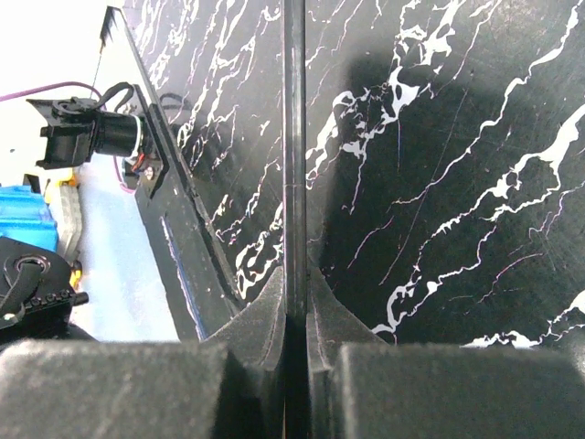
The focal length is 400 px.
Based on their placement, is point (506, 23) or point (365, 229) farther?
point (365, 229)

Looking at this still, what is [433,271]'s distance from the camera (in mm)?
237

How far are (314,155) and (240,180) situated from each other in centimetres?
10.7

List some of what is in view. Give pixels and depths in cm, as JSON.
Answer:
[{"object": "whiteboard", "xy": [294, 137], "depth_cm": 9.7}]

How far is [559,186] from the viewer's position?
0.613ft

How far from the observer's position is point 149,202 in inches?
22.86

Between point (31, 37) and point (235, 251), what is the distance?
62.8 centimetres

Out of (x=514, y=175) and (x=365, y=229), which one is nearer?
(x=514, y=175)

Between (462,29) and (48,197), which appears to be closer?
(462,29)

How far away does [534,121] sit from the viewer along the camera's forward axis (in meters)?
0.196

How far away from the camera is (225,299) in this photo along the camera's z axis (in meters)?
0.423

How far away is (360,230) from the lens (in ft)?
0.920

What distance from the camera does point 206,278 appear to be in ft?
1.484

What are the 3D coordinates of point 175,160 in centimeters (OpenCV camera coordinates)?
(-15.1, -7.6, 51.8)

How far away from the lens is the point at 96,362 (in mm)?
34

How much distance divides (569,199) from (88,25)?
0.832 meters

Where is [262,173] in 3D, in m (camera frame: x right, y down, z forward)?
(-0.028, -0.043, 0.372)

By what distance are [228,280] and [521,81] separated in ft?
1.041
